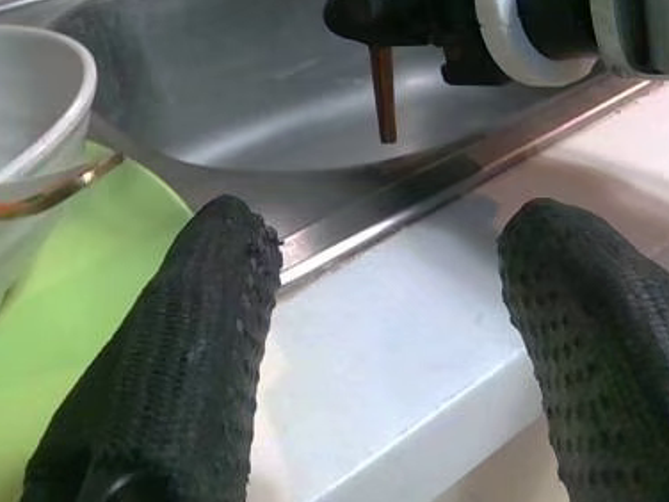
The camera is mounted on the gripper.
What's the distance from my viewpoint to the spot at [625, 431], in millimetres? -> 69
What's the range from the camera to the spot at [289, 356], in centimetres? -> 21.8
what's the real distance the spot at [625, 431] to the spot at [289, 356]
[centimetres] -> 15.5
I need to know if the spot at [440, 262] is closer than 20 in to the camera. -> yes
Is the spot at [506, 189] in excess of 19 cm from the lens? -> yes
